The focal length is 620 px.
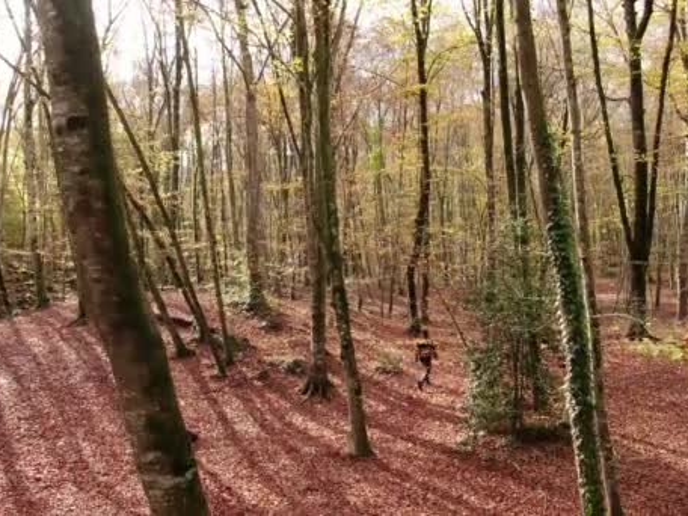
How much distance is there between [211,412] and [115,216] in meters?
8.53

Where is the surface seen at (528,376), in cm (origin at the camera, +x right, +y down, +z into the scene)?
(260, 167, 887)

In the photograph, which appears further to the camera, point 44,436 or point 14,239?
point 14,239

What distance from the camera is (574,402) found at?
5.15 metres

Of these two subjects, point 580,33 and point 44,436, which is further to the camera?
point 580,33

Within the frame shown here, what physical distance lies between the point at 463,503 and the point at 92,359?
26.1 ft

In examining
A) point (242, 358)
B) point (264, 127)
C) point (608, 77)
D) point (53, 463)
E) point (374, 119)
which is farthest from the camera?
point (374, 119)

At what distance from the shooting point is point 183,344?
1270 centimetres

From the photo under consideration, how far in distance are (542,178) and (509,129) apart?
259 inches

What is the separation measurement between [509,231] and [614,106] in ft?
66.7

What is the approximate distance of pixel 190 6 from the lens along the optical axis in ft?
34.8

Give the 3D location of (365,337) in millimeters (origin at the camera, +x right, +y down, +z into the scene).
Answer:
(547, 2021, 15798)

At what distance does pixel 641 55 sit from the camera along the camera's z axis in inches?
571

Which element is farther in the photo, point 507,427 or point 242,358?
point 242,358

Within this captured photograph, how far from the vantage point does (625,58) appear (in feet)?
47.0

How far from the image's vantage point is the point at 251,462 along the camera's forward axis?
332 inches

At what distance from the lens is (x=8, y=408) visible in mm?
9819

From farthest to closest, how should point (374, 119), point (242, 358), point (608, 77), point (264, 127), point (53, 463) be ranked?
point (374, 119) > point (264, 127) > point (608, 77) > point (242, 358) > point (53, 463)

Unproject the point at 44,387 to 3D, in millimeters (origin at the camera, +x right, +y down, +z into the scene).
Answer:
(-5382, 2319, 10774)

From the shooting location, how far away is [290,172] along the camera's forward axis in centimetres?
2639

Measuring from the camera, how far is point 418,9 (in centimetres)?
1341

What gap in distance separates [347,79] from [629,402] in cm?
1392

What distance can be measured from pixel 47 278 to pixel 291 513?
1958 centimetres
